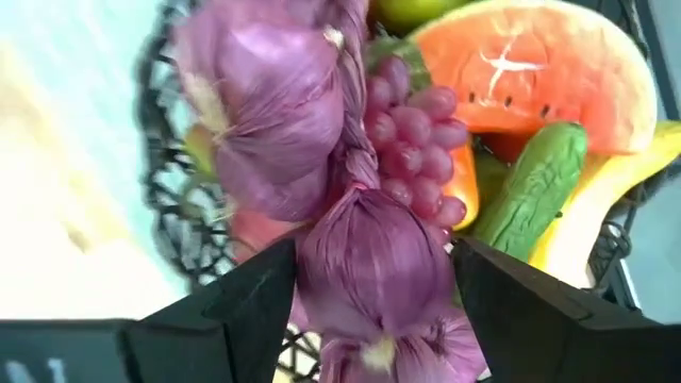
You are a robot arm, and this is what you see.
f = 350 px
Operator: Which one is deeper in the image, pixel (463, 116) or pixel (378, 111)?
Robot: Pixel (463, 116)
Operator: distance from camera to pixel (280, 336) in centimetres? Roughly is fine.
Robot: 9 cm
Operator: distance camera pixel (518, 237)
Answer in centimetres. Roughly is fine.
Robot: 18 cm
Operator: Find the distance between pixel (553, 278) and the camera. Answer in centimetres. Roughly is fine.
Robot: 7 cm
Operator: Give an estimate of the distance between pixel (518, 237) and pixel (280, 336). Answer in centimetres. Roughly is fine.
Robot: 14 cm
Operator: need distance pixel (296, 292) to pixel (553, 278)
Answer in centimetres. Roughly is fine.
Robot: 7 cm
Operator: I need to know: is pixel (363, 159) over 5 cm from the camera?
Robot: Yes
